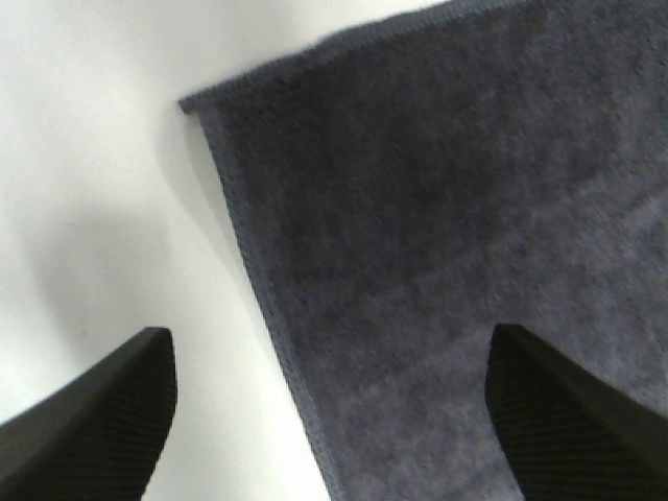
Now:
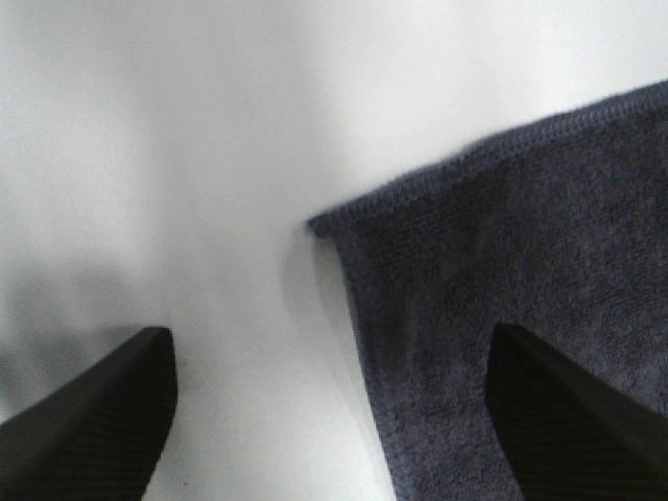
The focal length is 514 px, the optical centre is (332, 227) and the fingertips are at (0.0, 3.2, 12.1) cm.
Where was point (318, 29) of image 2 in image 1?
out of view
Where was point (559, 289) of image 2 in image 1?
[411, 171]
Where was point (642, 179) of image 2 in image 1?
[482, 73]
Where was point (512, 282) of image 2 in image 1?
[368, 163]
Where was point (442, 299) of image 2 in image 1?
[303, 175]
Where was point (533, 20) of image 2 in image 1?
out of view
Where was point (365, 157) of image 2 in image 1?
[224, 46]
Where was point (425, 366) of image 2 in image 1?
[293, 235]
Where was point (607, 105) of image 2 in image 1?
[447, 6]
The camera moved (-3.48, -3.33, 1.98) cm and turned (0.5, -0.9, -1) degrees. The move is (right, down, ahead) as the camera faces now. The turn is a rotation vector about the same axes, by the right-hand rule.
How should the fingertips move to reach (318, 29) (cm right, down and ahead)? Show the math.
Match in image 1: out of view, so can't triangulate
Depth ≈ 11.9 cm
Right of the camera = (x − centre x) × depth / focal length = (318 − 332) × 11.9 / 514 = -0.3 cm
Down from the camera = (y − centre y) × depth / focal length = (29 − 227) × 11.9 / 514 = -4.6 cm
From the fingertips = (right, down, depth) − fingertips = (-0.3, -4.6, 11.9) − (0.0, 3.2, 12.1) = (-0.3, -7.8, -0.2) cm
Between the fingers? no
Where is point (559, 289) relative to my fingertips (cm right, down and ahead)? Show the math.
Match in image 1: (411, 171)
Lens distortion: small
Without the rotation = (411, 171) rotated by (-0.5, 0.9, 1) degrees = (420, 177)
Parallax in x = 420 − 559 = -139 px
Pixels from centre = 420 − 332 = 88 px
Depth = (focal length × move right − pixels from centre × move ahead) / parallax = (514 × (-3.48) − 88 × 1.98) / (-139) = (-1788.72 − 174.24) / (-139) = -1962.96 / (-139) = 14.1 cm
Right of the camera = (x − centre x) × depth / focal length = (559 − 332) × 14.1 / 514 = 6.2 cm
Down from the camera = (y − centre y) × depth / focal length = (289 − 227) × 14.1 / 514 = 1.7 cm
From the fingertips = (right, down, depth) − fingertips = (6.2, 1.7, 14.1) − (0.0, 3.2, 12.1) = (6.2, -1.5, 2.0) cm
Between the fingers? no
